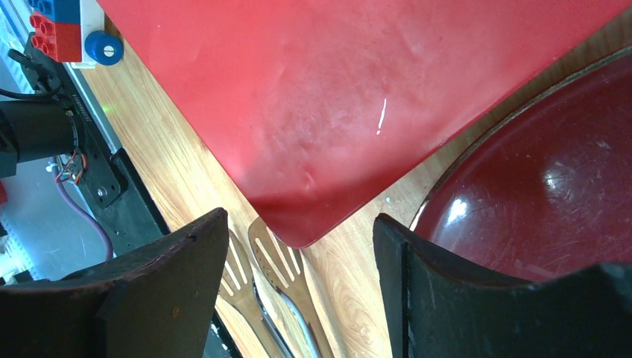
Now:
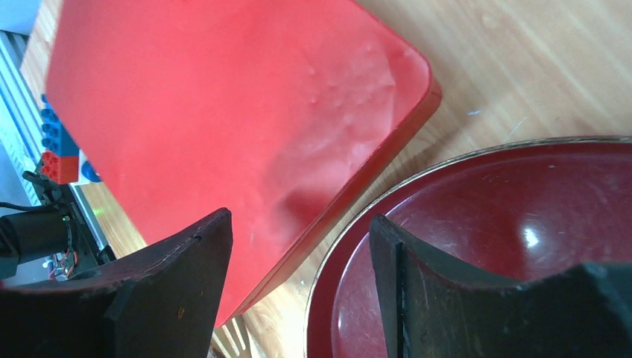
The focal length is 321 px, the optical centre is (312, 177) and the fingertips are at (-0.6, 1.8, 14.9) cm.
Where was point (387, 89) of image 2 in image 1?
out of view
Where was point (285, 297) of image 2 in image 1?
[360, 217]
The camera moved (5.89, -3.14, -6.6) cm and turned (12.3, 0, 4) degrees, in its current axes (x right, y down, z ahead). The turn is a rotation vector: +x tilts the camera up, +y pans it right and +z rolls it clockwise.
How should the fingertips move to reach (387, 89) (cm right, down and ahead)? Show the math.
Match in image 1: out of view, so can't triangulate
Depth: about 13.6 cm
Right of the camera = (x - centre x) * depth / focal length = (387 - 312) * 13.6 / 321 = 3.2 cm
Down from the camera = (y - centre y) * depth / focal length = (89 - 177) * 13.6 / 321 = -3.7 cm
From the fingertips = (right, down, depth) - fingertips = (3.2, -3.7, 13.6) - (-0.6, 1.8, 14.9) = (3.8, -5.5, -1.3) cm
Between the fingers? no
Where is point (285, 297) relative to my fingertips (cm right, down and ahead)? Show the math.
Match in image 1: (360, 217)
Lens distortion: small
Without the rotation = (360, 217) rotated by (-12.3, 0, -4) degrees = (368, 286)
Disparity in x = 368 - 285 = 83 px
Pixels from centre = 368 - 312 = 56 px
Depth = (focal length * move right - pixels from centre * move ahead) / disparity = (321 * 5.89 - 56 * (-6.6)) / 83 = (1890.69 - (-369.6)) / 83 = 2260.29 / 83 = 27.2 cm
Right of the camera = (x - centre x) * depth / focal length = (285 - 312) * 27.2 / 321 = -2.3 cm
Down from the camera = (y - centre y) * depth / focal length = (297 - 177) * 27.2 / 321 = 10.2 cm
From the fingertips = (right, down, depth) - fingertips = (-2.3, 10.2, 27.2) - (-0.6, 1.8, 14.9) = (-1.7, 8.4, 12.3) cm
Between the fingers? no
